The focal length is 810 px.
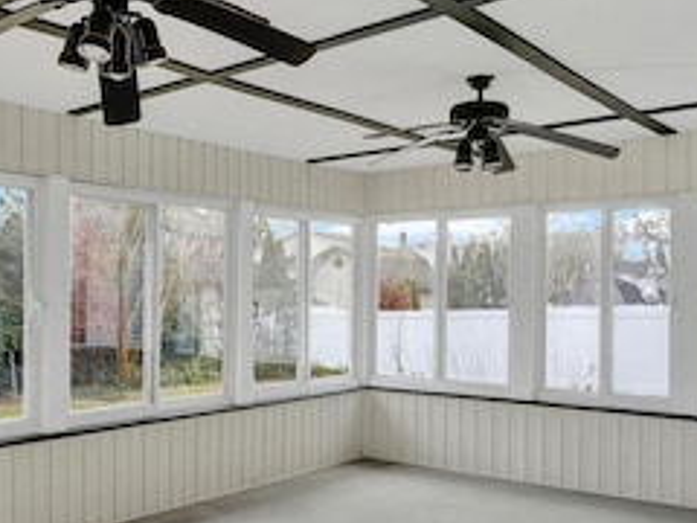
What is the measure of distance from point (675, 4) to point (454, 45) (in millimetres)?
817

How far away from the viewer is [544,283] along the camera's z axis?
7.00m

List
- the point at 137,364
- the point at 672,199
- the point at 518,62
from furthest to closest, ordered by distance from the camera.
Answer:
the point at 672,199, the point at 137,364, the point at 518,62

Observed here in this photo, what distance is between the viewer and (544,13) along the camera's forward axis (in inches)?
142

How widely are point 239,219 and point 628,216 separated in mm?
2872

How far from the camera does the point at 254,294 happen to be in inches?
249

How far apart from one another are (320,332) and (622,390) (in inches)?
89.8

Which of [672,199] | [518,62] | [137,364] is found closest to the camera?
[518,62]

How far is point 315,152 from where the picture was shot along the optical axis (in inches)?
252

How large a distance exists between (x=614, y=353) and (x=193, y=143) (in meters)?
3.51

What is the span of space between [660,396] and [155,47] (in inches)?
206

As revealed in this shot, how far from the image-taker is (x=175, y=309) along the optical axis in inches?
223

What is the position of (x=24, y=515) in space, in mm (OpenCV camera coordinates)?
(-1855, 1477, 4310)

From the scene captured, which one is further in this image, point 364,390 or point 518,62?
point 364,390

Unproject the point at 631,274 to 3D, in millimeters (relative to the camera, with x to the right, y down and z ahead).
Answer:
(1963, 117, 6751)

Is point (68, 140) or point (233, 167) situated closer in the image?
point (68, 140)

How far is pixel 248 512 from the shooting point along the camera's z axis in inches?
213

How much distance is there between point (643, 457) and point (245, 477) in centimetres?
284

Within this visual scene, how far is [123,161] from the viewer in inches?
202

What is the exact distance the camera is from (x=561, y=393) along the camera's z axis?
6.88 meters

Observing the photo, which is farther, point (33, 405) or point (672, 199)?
point (672, 199)

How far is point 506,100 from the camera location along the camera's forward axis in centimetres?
514

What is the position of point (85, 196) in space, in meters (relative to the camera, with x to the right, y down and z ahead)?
(-1.67, -0.42, 4.92)
